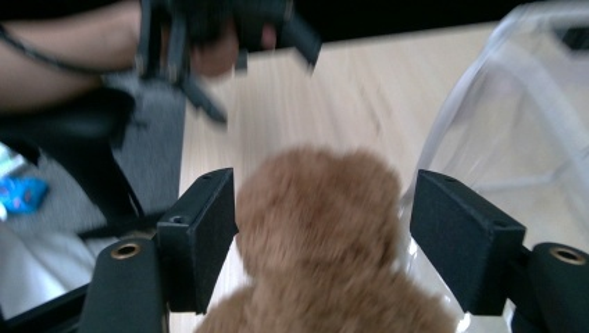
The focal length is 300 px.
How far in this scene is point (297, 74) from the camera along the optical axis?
0.476 m

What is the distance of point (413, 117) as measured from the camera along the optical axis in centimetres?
41.3

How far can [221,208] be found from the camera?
86 millimetres

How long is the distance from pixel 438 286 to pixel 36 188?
1.353 m

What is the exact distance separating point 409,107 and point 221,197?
39.4 centimetres

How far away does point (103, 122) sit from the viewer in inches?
14.49

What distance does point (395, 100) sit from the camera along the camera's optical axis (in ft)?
1.420

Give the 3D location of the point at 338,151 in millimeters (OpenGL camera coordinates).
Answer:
(56, 18, -386)

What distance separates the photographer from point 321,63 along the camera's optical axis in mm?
488

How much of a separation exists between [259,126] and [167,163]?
94.8 cm

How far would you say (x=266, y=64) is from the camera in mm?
493

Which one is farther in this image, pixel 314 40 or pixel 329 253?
pixel 314 40

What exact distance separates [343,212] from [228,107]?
27.9cm

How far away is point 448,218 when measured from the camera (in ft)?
0.267

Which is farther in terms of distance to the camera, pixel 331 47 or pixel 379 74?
pixel 331 47

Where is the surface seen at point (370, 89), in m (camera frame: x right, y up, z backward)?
(0.112, 0.114, -0.448)

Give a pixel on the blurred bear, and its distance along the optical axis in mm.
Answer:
[320,214], 225 mm

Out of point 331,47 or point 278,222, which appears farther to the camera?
point 331,47
